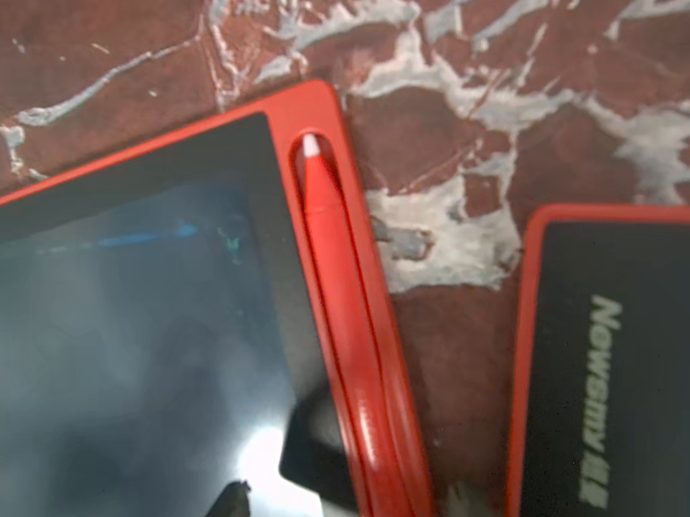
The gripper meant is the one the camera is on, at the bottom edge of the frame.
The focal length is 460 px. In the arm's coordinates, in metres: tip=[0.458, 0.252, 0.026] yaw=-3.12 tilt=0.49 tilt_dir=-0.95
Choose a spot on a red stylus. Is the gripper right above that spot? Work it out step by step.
Red stylus: pixel (341, 284)
Going straight down, the gripper lands at: (355, 490)
Error right in the picture: about -0.002 m
Error up in the picture: about 0.043 m
Picture right, in the arm's axes = (cos(yaw), sin(yaw)) = (cos(-3.12), sin(-3.12)) = (-1.000, -0.022)
Picture up, in the arm's axes = (-sin(yaw), cos(yaw)) = (0.022, -1.000)
Move = error right * picture right + error up * picture up = -0.002 * (-1.000, -0.022) + 0.043 * (0.022, -1.000) = (0.003, -0.043) m
New position = tip + move = (0.458, 0.252) + (0.003, -0.043) = (0.461, 0.209) m
Distance to move = sqrt(0.003^2 + (-0.043)^2) = 0.043 m
Lined up (within 0.02 m)? 0.043 >= 0.02, so no
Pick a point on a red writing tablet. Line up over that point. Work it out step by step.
Red writing tablet: pixel (46, 352)
Going straight down, the gripper lands at: (355, 490)
Error right in the picture: about -0.089 m
Error up in the picture: about 0.021 m
Picture right, in the arm's axes = (cos(yaw), sin(yaw)) = (cos(-3.12), sin(-3.12)) = (-1.000, -0.022)
Picture up, in the arm's axes = (-sin(yaw), cos(yaw)) = (0.022, -1.000)
Move = error right * picture right + error up * picture up = -0.089 * (-1.000, -0.022) + 0.021 * (0.022, -1.000) = (0.089, -0.019) m
New position = tip + move = (0.458, 0.252) + (0.089, -0.019) = (0.547, 0.233) m
Distance to move = sqrt(0.089^2 + (-0.019)^2) = 0.091 m
Lined up before moving (within 0.02 m)? 0.091 >= 0.02, so no
